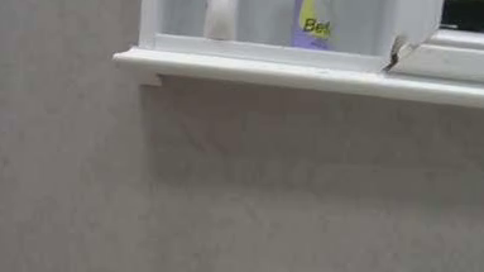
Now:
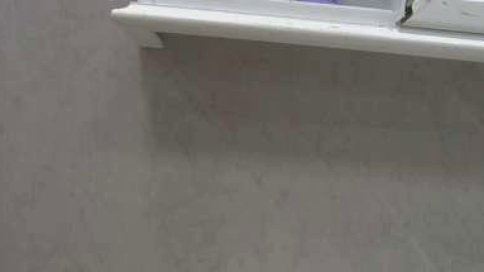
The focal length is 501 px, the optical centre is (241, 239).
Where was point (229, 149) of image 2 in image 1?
[224, 183]
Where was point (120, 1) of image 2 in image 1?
[122, 44]
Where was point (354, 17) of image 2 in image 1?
[344, 63]
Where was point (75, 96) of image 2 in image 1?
[77, 130]
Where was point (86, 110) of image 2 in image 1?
[88, 144]
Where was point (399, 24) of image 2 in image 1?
[386, 70]
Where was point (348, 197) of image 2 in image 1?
[338, 231]
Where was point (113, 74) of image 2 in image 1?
[114, 109]
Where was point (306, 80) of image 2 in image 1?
[299, 118]
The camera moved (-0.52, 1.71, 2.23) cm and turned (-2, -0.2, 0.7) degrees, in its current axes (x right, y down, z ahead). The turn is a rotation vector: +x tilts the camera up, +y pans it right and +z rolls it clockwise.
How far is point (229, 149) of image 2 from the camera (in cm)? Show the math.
Match in image 1: (224, 183)
Lens distortion: small
Without the rotation = (224, 183) rotated by (2, 0.2, -0.7) degrees = (225, 165)
Shift in y = 165 - 149 = 16 px
Pixels from centre = 165 - 239 = -74 px
Depth = (focal length * move down - pixels from centre * move ahead) / shift = (501 * 1.71 - (-74) * 2.23) / 16 = (856.71 - (-165.02)) / 16 = 1021.73 / 16 = 63.9 cm
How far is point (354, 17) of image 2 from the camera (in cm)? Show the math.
Match in image 1: (344, 63)
Lens distortion: small
Without the rotation = (344, 63) rotated by (2, 0.2, -0.7) degrees = (345, 42)
Shift in y = 42 - 17 = 25 px
Pixels from centre = 42 - 239 = -197 px
Depth = (focal length * move down - pixels from centre * move ahead) / shift = (501 * 1.71 - (-197) * 2.23) / 25 = (856.71 - (-439.31)) / 25 = 1296.02 / 25 = 51.8 cm
